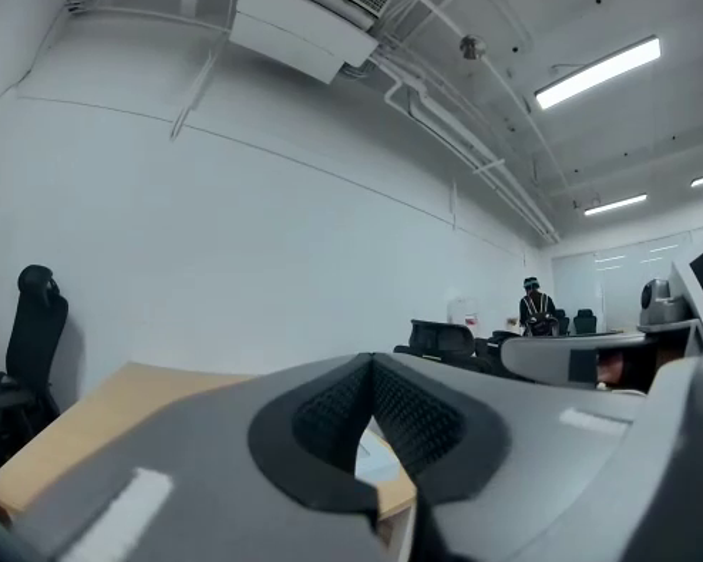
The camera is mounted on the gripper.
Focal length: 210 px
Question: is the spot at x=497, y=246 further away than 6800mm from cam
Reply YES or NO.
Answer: NO.

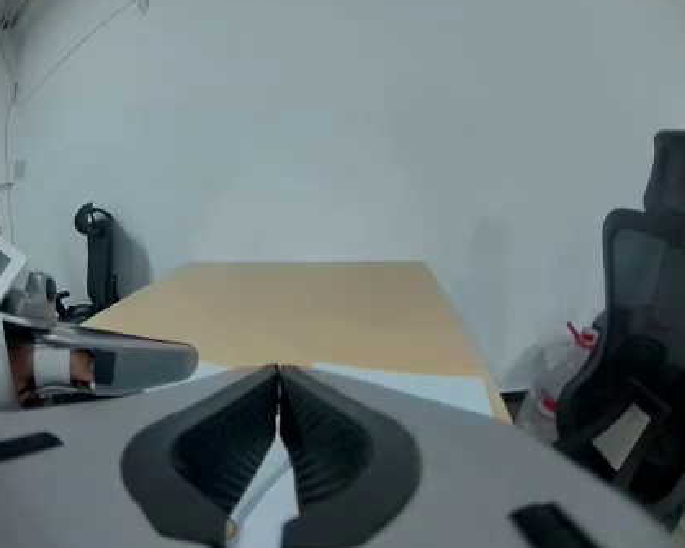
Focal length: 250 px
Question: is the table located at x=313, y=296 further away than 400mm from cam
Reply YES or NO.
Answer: YES.

